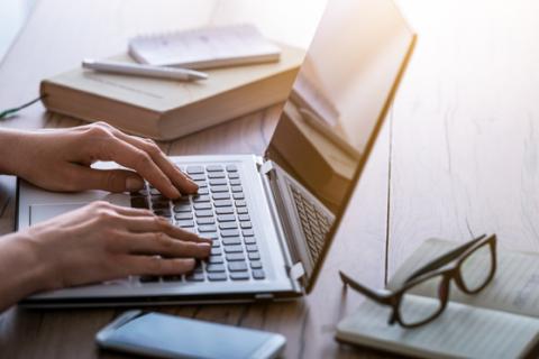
what is distance of the eyeglass lens @ (421, 302) to the camera
[A] 0.93 meters
[B] 1.45 meters
[C] 2.27 meters
Answer: B
How far back from the lens is the spiral notebook @ (206, 47)?
[A] 9.56 meters
[B] 20.97 meters
[C] 4.36 meters
[D] 1.99 meters
Answer: D
I need to know: is the eyeglasses @ (437, 282) over 3 meters from the camera?
[A] No
[B] Yes
Answer: A
Could you estimate how far pixel (486, 6) is from the camera?
[A] 2.30 meters
[B] 4.02 meters
[C] 1.31 meters
Answer: A
How far apart, point to point, are the eyeglasses @ (437, 282) and the spiral notebook @ (206, 47)?
[A] 0.62 meters
[B] 1.00 meters
Answer: A
Estimate the distance from the camera to the pen @ (144, 70).
[A] 1.90 meters
[B] 1.01 meters
Answer: A
which is deeper pixel (170, 137) or pixel (292, 275)
[A] pixel (170, 137)
[B] pixel (292, 275)
Answer: A
Not the pixel distance, the real one: how far is the eyeglass lens @ (421, 302) from pixel (213, 211)?
[A] 0.52 meters
[B] 0.26 meters
[C] 0.07 meters
[D] 0.13 meters
Answer: B
